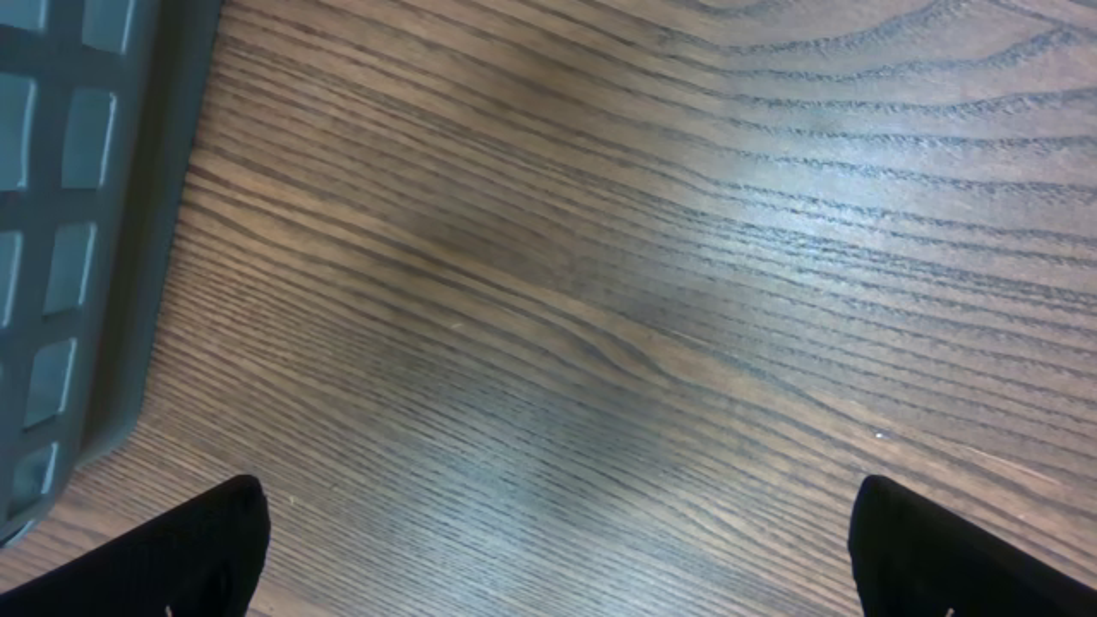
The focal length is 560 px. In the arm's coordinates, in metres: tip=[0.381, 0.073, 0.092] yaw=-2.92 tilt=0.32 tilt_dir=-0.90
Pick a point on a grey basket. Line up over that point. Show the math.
Grey basket: pixel (96, 125)
Going straight down, the gripper lands at: (590, 359)
Gap right in the image ≈ -0.130 m
Gap up in the image ≈ 0.071 m
Image right, in the arm's axes = (cos(yaw), sin(yaw)) = (cos(-2.92), sin(-2.92)) = (-0.976, -0.220)
Image up, in the arm's axes = (-sin(yaw), cos(yaw)) = (0.220, -0.976)
Move = gap right * image right + gap up * image up = -0.130 * (-0.976, -0.220) + 0.071 * (0.220, -0.976) = (0.142, -0.041) m
Goal = tip + move = (0.381, 0.073) + (0.142, -0.041) = (0.523, 0.032) m
Length of the move = sqrt(0.142^2 + (-0.041)^2) = 0.148 m
Lined up to begin with (within 0.02 m)? 0.148 >= 0.02, so no
